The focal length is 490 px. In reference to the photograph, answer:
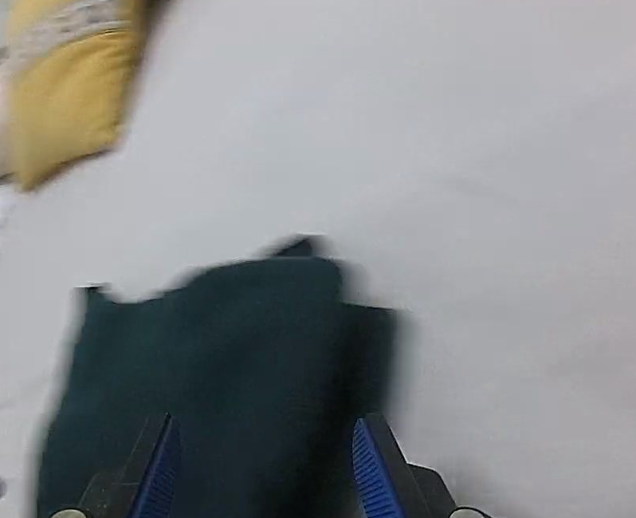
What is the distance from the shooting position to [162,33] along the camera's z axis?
0.553 m

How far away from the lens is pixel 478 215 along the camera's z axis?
0.169 meters

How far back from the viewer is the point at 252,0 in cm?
40.0

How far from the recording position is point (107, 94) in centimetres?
51.0

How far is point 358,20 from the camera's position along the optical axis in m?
0.269

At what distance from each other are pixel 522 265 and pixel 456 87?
0.090 metres

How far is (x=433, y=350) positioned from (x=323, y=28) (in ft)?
0.740

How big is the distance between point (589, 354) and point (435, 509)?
0.234 ft

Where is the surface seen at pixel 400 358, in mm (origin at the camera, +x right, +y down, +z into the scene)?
(29, 34, 168)

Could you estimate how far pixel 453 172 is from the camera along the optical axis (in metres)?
0.183

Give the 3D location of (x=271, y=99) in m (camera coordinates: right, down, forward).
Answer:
(-0.028, -0.103, 0.303)

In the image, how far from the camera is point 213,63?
0.399 meters

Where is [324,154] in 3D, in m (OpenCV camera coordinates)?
(0.004, -0.053, 0.245)

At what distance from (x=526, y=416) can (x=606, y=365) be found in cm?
2.8

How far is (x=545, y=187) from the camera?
15.2cm

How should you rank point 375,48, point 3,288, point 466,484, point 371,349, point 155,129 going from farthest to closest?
point 3,288 → point 155,129 → point 375,48 → point 371,349 → point 466,484

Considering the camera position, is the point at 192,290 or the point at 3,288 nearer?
the point at 192,290

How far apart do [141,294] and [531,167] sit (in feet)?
0.869

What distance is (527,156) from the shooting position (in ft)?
0.530

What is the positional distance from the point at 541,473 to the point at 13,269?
746mm

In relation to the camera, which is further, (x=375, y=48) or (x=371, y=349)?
(x=375, y=48)

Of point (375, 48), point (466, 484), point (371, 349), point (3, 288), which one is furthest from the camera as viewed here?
point (3, 288)

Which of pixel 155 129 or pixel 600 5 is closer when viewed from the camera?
pixel 600 5
